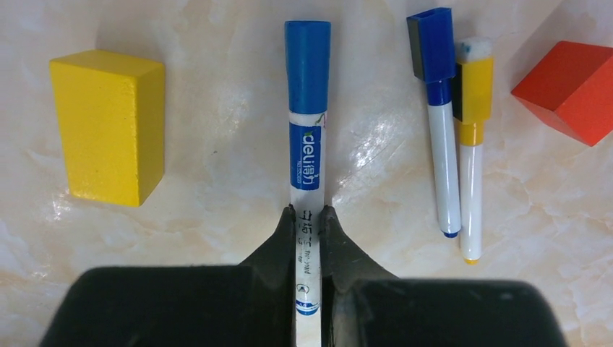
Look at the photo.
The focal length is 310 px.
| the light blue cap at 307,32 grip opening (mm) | 15 |
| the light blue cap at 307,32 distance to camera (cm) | 10.1 |
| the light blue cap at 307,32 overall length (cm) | 3.0 |
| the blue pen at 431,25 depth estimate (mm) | 104 |
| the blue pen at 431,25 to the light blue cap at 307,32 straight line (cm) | 4.2 |
